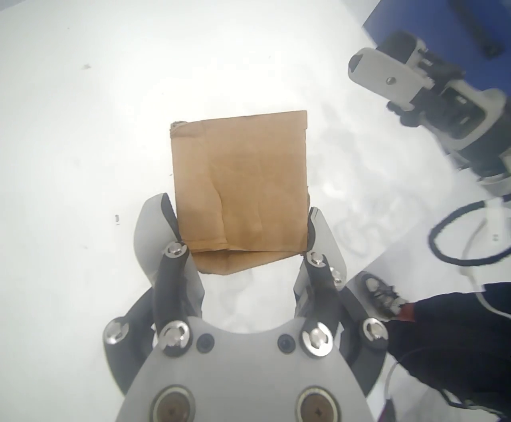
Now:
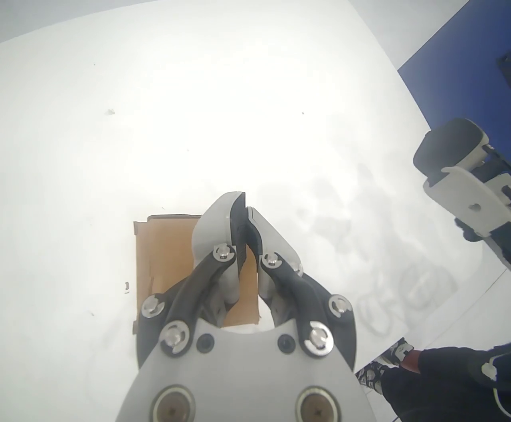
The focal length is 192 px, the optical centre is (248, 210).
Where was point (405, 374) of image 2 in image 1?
[402, 324]
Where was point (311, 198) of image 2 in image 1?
hidden
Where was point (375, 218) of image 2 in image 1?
[344, 152]
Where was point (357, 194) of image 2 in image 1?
[325, 132]
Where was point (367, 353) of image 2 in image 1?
[349, 271]
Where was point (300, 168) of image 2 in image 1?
[269, 111]
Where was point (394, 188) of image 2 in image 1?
[359, 126]
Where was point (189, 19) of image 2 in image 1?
out of view
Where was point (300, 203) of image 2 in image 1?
hidden
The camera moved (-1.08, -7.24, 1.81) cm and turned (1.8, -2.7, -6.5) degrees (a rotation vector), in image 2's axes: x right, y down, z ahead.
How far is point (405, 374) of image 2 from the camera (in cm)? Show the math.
Match in image 1: (402, 324)
Lens distortion: too large to triangulate
Depth by eye ≈ 61.0 cm
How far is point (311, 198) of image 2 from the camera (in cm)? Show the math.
Match in image 1: hidden, so can't triangulate
Depth by eye ≈ 25.3 cm
